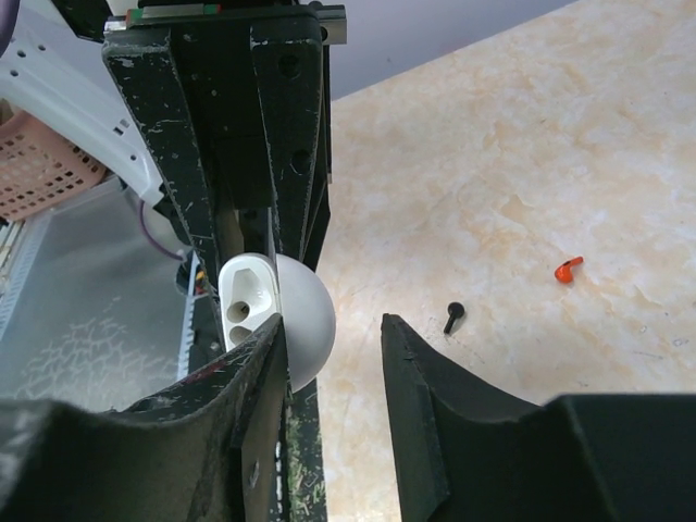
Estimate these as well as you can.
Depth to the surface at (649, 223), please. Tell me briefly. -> Somewhere near 39.1cm.
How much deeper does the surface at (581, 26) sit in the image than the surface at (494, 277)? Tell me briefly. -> Close to 15.3cm.
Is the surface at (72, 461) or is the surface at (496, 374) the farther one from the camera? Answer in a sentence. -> That's the surface at (496, 374).
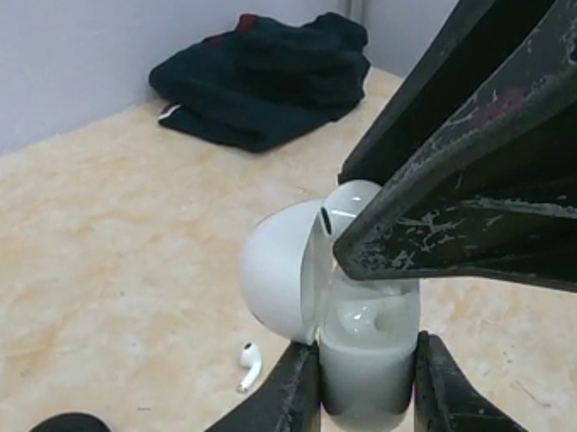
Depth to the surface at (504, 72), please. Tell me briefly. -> Somewhere near 9.6cm.
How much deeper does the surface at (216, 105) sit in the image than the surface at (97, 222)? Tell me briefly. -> Close to 10.5cm.
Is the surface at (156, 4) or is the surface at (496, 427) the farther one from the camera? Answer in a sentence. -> That's the surface at (156, 4).
